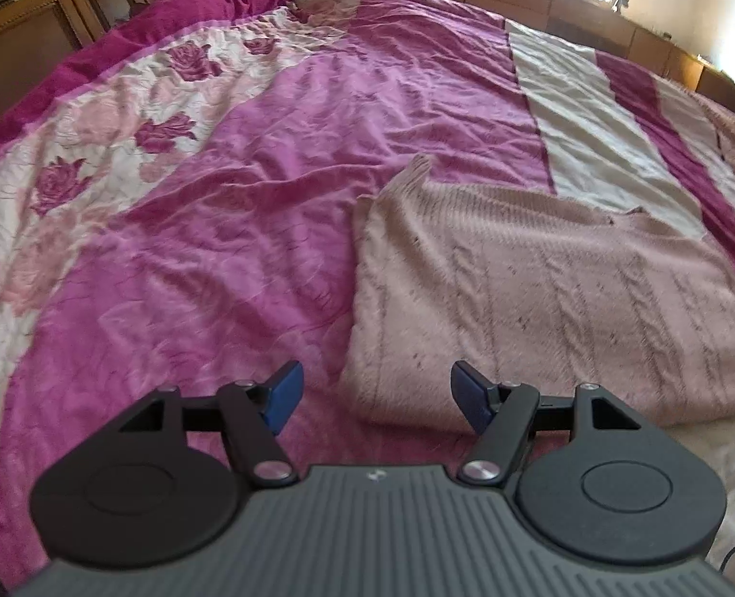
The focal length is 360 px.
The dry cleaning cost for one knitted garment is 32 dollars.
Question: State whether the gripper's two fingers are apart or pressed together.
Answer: The gripper's fingers are apart.

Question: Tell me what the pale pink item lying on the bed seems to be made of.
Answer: It seems to be made of knitted yarn with a cable pattern.

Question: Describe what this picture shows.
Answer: A folded pale pink knitted garment lies on a bed with a magenta and white floral and striped cover, with a dark gripper with blue-tipped fingers in the foreground.

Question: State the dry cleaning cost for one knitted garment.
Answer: 32 dollars

Question: How far back from the lens is the pale pink knitted sweater at pixel 539,292? In inches, please. Just the number.
Answer: 9.7

